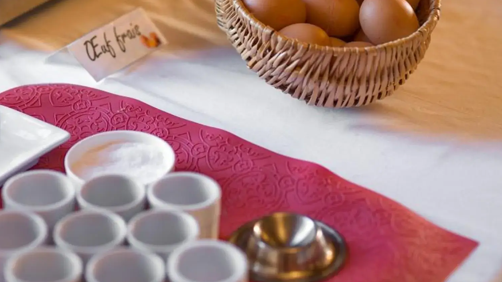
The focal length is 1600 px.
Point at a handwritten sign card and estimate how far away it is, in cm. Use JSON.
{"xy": [117, 44], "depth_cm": 138.0}
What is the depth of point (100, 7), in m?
1.481
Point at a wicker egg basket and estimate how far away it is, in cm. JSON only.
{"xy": [300, 56], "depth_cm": 124.6}
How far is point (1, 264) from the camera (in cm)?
106.7
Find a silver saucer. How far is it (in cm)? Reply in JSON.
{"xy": [291, 250], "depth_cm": 112.1}
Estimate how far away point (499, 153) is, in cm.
126.1
